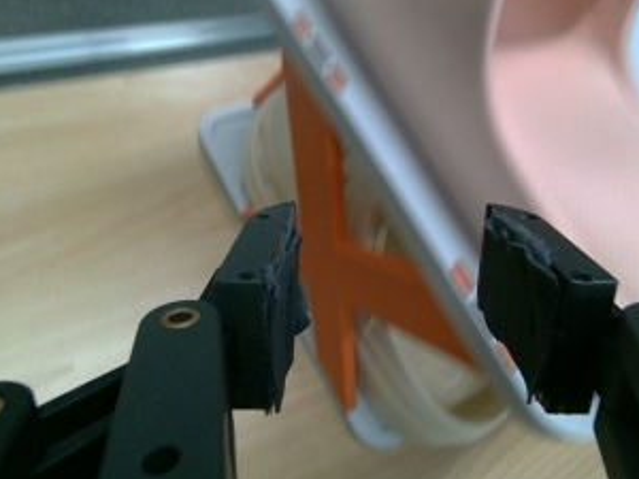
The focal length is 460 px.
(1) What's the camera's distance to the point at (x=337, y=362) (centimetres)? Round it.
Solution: 26 centimetres, roughly.
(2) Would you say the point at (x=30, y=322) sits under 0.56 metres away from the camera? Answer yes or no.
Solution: Yes.
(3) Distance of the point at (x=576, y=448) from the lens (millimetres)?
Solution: It's about 313 millimetres away.
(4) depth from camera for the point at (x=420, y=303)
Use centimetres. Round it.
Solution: 17 centimetres.
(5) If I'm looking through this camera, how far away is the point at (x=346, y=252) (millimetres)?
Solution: Close to 201 millimetres.
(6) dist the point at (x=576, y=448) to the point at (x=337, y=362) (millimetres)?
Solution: 195 millimetres or so.
